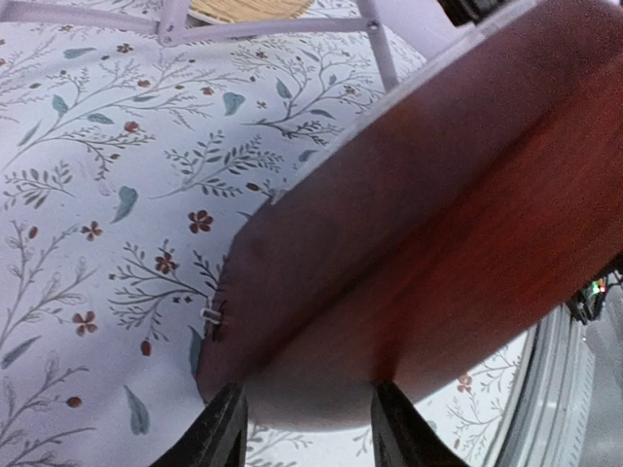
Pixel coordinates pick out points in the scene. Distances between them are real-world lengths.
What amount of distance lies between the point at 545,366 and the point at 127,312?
1.258 feet

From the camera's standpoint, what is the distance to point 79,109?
0.198 metres

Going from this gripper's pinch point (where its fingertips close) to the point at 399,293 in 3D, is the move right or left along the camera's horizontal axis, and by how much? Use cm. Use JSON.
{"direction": "right", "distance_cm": 1.9}

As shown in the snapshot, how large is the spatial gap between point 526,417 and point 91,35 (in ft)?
1.818

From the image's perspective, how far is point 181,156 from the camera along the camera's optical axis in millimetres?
217

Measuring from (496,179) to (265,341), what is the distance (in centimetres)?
7.3

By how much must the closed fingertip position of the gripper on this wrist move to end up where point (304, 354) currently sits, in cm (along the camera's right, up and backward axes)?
(-0.2, 1.8, 0.9)

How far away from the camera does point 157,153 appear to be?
0.210 m

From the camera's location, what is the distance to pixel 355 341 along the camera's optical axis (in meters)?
0.079

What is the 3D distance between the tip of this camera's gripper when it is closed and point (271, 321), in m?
0.028

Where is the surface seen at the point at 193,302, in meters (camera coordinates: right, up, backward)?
(-0.064, -0.040, -0.174)

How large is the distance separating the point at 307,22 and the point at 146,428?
10.15 inches

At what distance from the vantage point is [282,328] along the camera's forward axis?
8.6cm

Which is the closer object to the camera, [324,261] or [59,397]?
[324,261]

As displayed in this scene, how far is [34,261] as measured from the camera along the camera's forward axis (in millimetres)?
142

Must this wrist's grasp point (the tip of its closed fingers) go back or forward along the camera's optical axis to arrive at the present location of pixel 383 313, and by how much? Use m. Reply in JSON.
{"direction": "back", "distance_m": 0.021}

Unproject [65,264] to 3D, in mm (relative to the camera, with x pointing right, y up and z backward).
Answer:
(-135, -19, -150)

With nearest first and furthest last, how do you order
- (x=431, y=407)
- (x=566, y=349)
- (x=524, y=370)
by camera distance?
(x=431, y=407) → (x=524, y=370) → (x=566, y=349)

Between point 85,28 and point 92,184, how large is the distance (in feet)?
0.669

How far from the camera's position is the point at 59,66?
20.7 cm

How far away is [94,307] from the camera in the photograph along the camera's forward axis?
0.148 metres

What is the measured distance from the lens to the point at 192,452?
5.7 centimetres

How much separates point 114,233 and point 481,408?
0.291m

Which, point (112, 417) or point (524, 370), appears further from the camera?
point (524, 370)

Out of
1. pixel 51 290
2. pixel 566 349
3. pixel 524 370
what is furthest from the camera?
pixel 566 349

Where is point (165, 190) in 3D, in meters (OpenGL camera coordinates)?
(-0.092, 0.025, -0.199)

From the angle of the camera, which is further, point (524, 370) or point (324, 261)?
point (524, 370)
